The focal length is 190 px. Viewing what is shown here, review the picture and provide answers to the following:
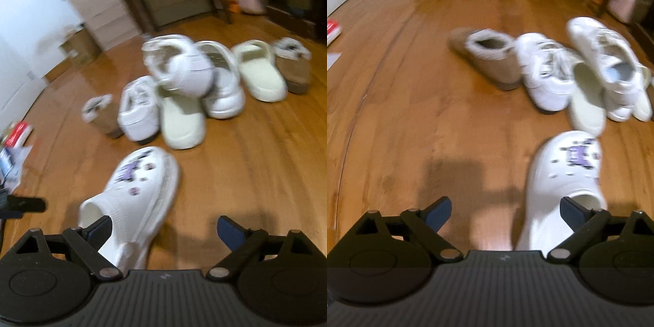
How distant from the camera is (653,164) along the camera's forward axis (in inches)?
14.22

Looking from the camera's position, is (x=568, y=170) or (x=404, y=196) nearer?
(x=568, y=170)

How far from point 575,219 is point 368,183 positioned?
1.184 feet

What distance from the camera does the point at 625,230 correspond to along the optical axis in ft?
0.213

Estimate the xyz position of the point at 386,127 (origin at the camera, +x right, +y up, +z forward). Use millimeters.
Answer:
(-227, 74, 354)

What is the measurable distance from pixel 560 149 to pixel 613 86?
160 millimetres

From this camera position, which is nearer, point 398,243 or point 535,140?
point 398,243

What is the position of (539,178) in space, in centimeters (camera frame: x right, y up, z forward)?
(7.0, -2.2, 25.9)

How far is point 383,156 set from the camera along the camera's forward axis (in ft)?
1.097

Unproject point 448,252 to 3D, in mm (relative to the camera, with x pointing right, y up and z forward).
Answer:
(-16, -33, 63)

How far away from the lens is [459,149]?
0.347 metres

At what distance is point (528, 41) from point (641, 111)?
0.359 meters

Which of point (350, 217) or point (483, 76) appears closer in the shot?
point (350, 217)

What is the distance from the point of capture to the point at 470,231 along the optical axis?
30.1 cm

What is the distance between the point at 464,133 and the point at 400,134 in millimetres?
135

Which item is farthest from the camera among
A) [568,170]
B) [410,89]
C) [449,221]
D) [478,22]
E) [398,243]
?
[478,22]

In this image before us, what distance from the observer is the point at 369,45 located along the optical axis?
0.448 m

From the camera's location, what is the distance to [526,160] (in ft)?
1.139

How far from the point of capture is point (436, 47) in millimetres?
441

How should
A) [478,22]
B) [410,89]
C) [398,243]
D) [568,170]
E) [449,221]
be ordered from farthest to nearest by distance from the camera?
[478,22], [410,89], [449,221], [568,170], [398,243]

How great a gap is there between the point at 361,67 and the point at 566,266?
2.115ft

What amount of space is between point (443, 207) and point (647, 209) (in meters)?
0.457

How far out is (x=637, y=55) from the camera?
534 mm
